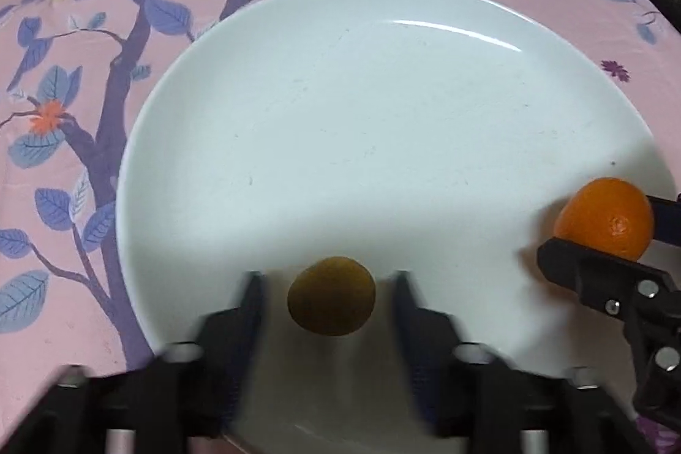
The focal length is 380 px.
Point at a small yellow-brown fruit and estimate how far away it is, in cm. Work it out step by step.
Position in the image: (333, 296)
Edges: (287, 296), (375, 296)
Size in pixels = 375 − 287 = 88 px
Actual size ≈ 2.7 cm
Depth = focal length × actual size / size in pixels = 380 × 2.7 / 88 = 11.7 cm
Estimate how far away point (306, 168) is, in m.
0.163
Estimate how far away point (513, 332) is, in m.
0.126
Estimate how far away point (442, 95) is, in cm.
18.8
